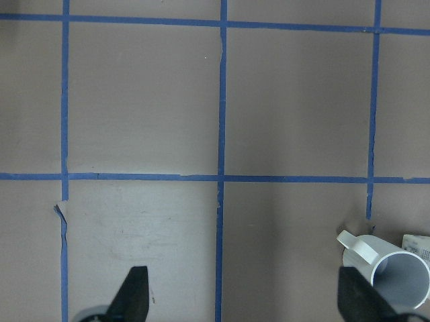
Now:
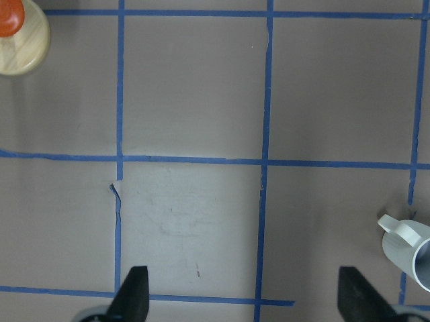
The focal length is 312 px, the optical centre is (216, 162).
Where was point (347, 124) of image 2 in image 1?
[304, 138]
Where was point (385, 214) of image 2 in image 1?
[344, 230]
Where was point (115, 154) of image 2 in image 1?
[59, 172]
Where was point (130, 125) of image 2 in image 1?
[76, 140]
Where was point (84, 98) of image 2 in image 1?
[24, 112]
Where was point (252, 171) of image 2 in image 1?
[208, 188]
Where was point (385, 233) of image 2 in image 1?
[345, 249]
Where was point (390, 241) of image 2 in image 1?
[349, 258]
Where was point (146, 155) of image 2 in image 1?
[94, 172]
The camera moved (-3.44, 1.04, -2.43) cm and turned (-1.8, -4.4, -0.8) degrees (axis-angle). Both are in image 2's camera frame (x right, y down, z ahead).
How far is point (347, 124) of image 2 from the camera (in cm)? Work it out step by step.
Same point in image 1: (304, 138)
Lens distortion: small
With the camera's turn undone = (304, 138) rotated by (1.8, 4.4, 0.8) degrees = (331, 129)
Disparity in x = 331 - 347 = -16 px
Pixels from centre = 331 - 216 = 115 px
Depth = (focal length × move right - pixels from centre × move ahead) / disparity = (312 × (-3.44) - 115 × (-2.43)) / (-16) = (-1073.28 - (-279.45)) / (-16) = -793.83 / (-16) = 49.6 cm
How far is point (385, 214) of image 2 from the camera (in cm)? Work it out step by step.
Same point in image 1: (344, 230)
Lens distortion: small
With the camera's turn undone = (344, 230) rotated by (1.8, 4.4, 0.8) degrees = (371, 224)
Disparity in x = 371 - 385 = -14 px
Pixels from centre = 371 - 216 = 155 px
Depth = (focal length × move right - pixels from centre × move ahead) / disparity = (312 × (-3.44) - 155 × (-2.43)) / (-14) = (-1073.28 - (-376.65)) / (-14) = -696.63 / (-14) = 49.8 cm
